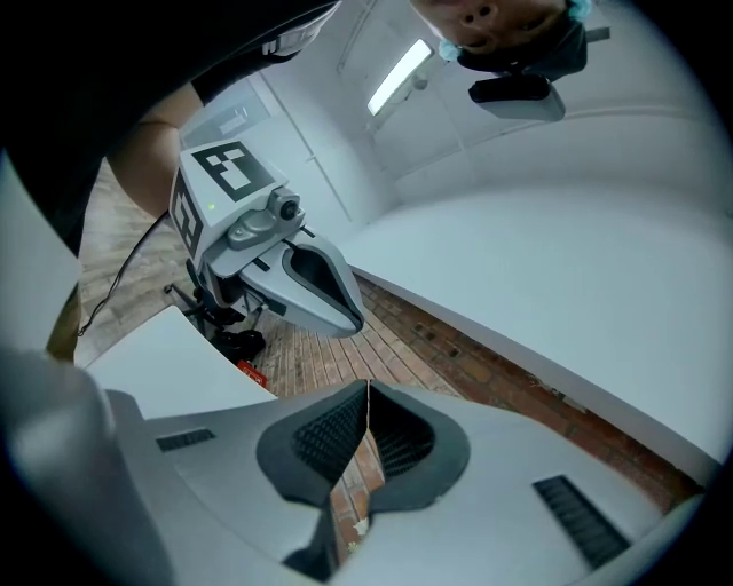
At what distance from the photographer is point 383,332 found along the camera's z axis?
0.76m

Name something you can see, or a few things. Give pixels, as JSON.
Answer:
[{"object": "ceiling light", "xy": [401, 74]}]

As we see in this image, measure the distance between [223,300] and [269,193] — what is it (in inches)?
3.89

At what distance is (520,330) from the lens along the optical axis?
31.1cm

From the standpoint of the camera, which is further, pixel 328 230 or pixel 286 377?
pixel 328 230

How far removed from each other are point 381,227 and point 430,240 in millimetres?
1113

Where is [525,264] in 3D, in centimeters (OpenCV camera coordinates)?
(50.7, -8.9, 44.1)

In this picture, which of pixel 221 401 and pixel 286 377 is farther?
pixel 286 377

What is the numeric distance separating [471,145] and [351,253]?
5.595ft

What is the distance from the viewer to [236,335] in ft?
4.26

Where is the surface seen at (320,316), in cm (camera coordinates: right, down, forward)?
(-3.5, 1.8, 12.6)

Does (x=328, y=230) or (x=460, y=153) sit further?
(x=328, y=230)

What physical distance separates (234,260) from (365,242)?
1.71 meters

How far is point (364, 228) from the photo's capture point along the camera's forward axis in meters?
2.48

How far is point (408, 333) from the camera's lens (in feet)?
2.21

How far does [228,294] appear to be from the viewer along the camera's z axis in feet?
0.42

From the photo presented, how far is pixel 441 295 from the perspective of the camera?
549 millimetres

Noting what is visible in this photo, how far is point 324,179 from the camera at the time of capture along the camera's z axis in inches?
91.24
